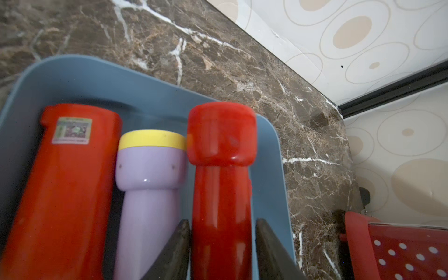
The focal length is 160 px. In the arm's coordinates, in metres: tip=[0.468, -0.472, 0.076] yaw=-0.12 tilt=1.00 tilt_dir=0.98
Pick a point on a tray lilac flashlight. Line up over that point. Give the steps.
Tray lilac flashlight: at (148, 184)
Spot straight below the gripper: (222, 228)
Gap right in the image ≈ -0.042 m
Gap up in the image ≈ 0.023 m
Image right, in the arm's axes = (cos(yaw), sin(yaw)) = (cos(-0.12), sin(-0.12)) = (0.993, -0.120)
Image up, in the arm's axes = (-sin(yaw), cos(yaw)) = (0.120, 0.993)
Move = gap right × image right + gap up × image up = -0.042 × (0.993, -0.120) + 0.023 × (0.120, 0.993) = (-0.039, 0.028) m
Target = tip + move = (0.468, -0.472) + (-0.039, 0.028) = (0.429, -0.444) m
Length of the move = √((-0.039)² + 0.028²) = 0.048 m
Lined up already (within 0.02 m)? 0.048 ≥ 0.02, so no
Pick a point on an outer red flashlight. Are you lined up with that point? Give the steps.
Outer red flashlight: at (222, 150)
Spot straight below the gripper: (222, 228)
Gap right in the image ≈ -0.017 m
Gap up in the image ≈ 0.036 m
Image right, in the arm's axes = (cos(yaw), sin(yaw)) = (cos(-0.12), sin(-0.12)) = (0.993, -0.120)
Image up, in the arm's axes = (-sin(yaw), cos(yaw)) = (0.120, 0.993)
Move = gap right × image right + gap up × image up = -0.017 × (0.993, -0.120) + 0.036 × (0.120, 0.993) = (-0.013, 0.038) m
Target = tip + move = (0.468, -0.472) + (-0.013, 0.038) = (0.455, -0.434) m
Length of the move = √((-0.013)² + 0.038²) = 0.040 m
Lined up (within 0.02 m)? 0.040 ≥ 0.02, so no
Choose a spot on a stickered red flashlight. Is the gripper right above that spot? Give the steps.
Stickered red flashlight: at (65, 182)
Spot straight below the gripper: (222, 228)
Gap right in the image ≈ -0.078 m
Gap up in the image ≈ 0.023 m
Image right, in the arm's axes = (cos(yaw), sin(yaw)) = (cos(-0.12), sin(-0.12)) = (0.993, -0.120)
Image up, in the arm's axes = (-sin(yaw), cos(yaw)) = (0.120, 0.993)
Move = gap right × image right + gap up × image up = -0.078 × (0.993, -0.120) + 0.023 × (0.120, 0.993) = (-0.075, 0.032) m
Target = tip + move = (0.468, -0.472) + (-0.075, 0.032) = (0.393, -0.440) m
Length of the move = √((-0.075)² + 0.032²) = 0.082 m
Lined up (within 0.02 m)? 0.082 ≥ 0.02, so no
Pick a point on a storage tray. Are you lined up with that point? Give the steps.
Storage tray: at (72, 72)
Spot straight below the gripper: (222, 228)
Gap right in the image ≈ -0.091 m
Gap up in the image ≈ 0.080 m
Image right, in the arm's axes = (cos(yaw), sin(yaw)) = (cos(-0.12), sin(-0.12)) = (0.993, -0.120)
Image up, in the arm's axes = (-sin(yaw), cos(yaw)) = (0.120, 0.993)
Move = gap right × image right + gap up × image up = -0.091 × (0.993, -0.120) + 0.080 × (0.120, 0.993) = (-0.081, 0.090) m
Target = tip + move = (0.468, -0.472) + (-0.081, 0.090) = (0.387, -0.382) m
Length of the move = √((-0.081)² + 0.090²) = 0.121 m
Lined up (within 0.02 m)? 0.121 ≥ 0.02, so no
